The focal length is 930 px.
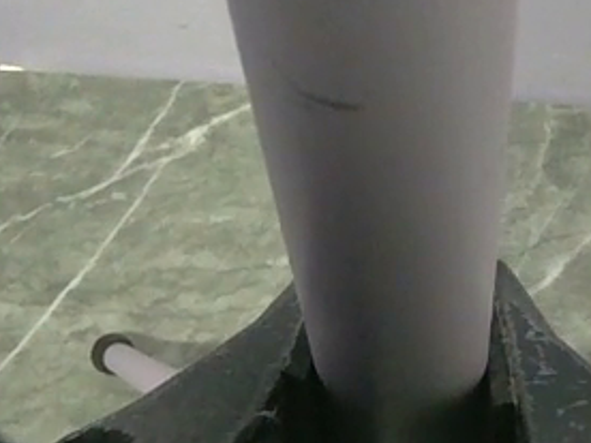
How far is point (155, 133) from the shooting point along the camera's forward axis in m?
0.566

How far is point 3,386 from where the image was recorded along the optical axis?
486 millimetres

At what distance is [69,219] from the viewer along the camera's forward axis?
0.537 m

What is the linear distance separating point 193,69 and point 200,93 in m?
0.017

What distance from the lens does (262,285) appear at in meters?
0.498

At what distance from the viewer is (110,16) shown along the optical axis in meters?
0.569

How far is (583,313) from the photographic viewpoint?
46.3 cm

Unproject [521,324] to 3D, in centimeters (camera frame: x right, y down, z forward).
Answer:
(2.7, 1.2, 10.6)

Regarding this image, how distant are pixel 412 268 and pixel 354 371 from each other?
15 mm

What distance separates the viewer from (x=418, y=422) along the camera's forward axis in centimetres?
10.4

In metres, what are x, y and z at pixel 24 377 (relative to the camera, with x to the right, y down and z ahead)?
(-0.129, 0.075, 0.487)

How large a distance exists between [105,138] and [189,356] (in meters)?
0.156

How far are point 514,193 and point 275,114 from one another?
452 mm

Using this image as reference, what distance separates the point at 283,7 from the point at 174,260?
45.4 centimetres

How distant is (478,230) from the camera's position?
85 mm

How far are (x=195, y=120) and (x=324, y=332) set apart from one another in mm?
480

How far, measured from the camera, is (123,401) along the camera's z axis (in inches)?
18.61

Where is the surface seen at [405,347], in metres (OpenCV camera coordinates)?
(0.011, 0.013, 0.094)
